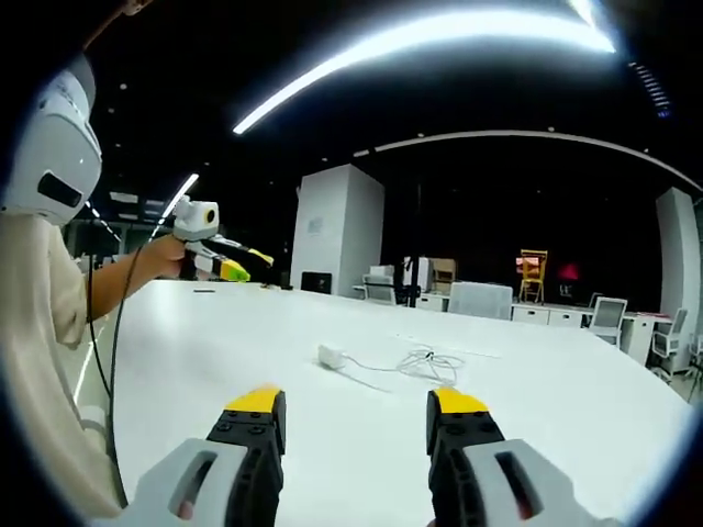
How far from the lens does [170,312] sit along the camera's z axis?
522 millimetres

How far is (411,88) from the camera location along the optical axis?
5.578 ft

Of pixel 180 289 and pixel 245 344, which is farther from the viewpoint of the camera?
pixel 180 289

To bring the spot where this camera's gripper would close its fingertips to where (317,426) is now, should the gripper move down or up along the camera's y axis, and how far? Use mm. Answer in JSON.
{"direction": "down", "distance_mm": 91}

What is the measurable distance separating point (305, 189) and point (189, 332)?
346.4cm

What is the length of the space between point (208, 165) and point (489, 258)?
4.99 meters

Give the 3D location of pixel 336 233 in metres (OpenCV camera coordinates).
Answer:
(-0.255, -0.629, 3.156)

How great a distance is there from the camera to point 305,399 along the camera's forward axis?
247 mm

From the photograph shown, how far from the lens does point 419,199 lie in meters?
1.22

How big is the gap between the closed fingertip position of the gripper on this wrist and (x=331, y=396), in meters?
0.17

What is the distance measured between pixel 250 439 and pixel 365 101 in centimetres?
276.3

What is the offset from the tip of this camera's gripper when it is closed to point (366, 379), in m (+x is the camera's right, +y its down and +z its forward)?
(0.005, 0.093, 0.194)

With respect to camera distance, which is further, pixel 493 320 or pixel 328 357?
pixel 493 320

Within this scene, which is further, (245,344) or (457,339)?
(457,339)

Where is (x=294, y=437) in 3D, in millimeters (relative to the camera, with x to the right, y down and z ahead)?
(-55, 145, 171)

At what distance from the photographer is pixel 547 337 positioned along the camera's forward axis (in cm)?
55.3

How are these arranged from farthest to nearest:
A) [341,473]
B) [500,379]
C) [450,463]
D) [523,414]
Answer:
[500,379], [523,414], [341,473], [450,463]

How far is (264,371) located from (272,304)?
0.65 metres

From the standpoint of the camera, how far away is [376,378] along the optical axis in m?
0.33

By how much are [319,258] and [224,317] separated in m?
2.73

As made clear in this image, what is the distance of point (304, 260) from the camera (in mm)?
3411

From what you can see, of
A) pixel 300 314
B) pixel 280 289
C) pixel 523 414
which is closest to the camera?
pixel 523 414

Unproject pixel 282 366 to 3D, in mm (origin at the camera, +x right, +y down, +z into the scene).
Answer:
(-113, 137, 334)

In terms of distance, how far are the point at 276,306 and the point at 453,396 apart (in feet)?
2.84

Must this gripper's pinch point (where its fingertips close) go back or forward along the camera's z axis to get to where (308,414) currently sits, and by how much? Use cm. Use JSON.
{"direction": "forward", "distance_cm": 8.7}

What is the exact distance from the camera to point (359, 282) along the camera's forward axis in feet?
11.47

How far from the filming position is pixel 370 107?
2.06 metres
